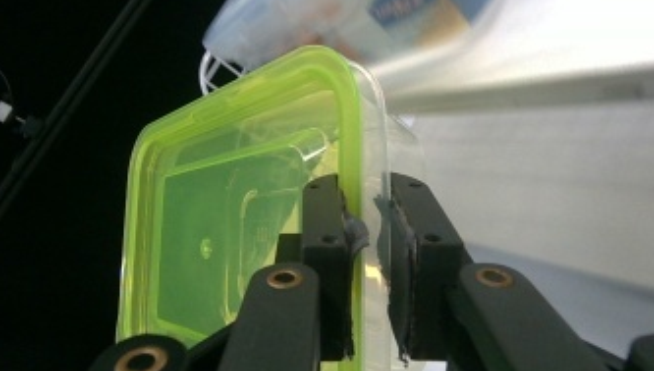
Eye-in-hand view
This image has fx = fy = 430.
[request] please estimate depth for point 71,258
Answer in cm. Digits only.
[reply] 106.0
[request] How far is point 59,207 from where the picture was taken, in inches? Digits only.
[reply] 40.9
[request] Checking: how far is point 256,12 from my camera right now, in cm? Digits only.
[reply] 20.8
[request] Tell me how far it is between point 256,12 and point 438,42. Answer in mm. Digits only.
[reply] 91
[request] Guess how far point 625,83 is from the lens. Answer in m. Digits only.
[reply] 0.114
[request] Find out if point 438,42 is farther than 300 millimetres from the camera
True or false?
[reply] False
